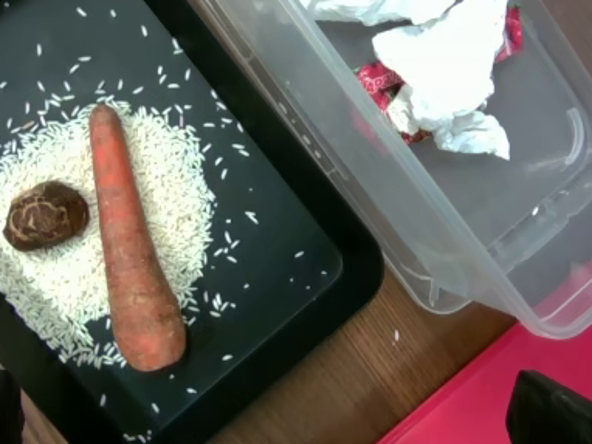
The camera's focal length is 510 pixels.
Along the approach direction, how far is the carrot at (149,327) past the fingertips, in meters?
0.132 meters

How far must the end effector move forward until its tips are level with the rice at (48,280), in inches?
6.5 inches

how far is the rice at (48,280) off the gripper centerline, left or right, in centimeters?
12.2 centimeters left

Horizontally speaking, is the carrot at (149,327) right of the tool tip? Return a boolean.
false

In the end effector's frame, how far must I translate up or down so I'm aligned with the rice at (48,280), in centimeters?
8.1 centimeters down

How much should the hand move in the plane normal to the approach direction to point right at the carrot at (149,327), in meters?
0.059 meters left, 0.087 meters down

